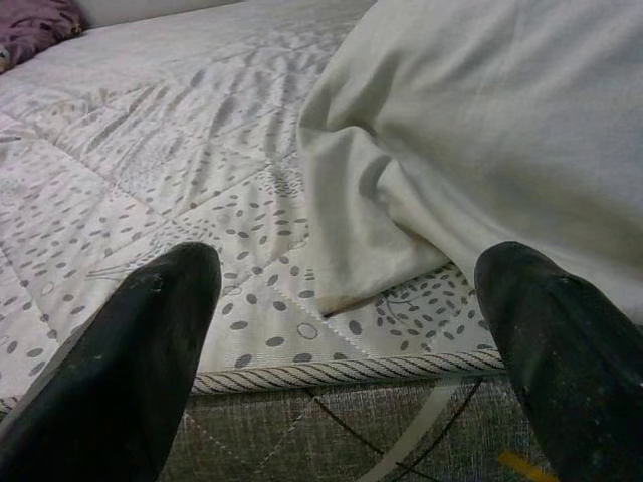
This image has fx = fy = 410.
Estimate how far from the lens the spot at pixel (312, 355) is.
approx. 18.8 centimeters

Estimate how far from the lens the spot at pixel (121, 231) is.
approx. 29.7 centimeters

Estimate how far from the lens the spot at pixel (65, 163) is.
approx. 42.2 centimeters

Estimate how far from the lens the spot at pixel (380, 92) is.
approx. 21.1 centimeters

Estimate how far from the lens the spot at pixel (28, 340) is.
approx. 22.5 centimeters

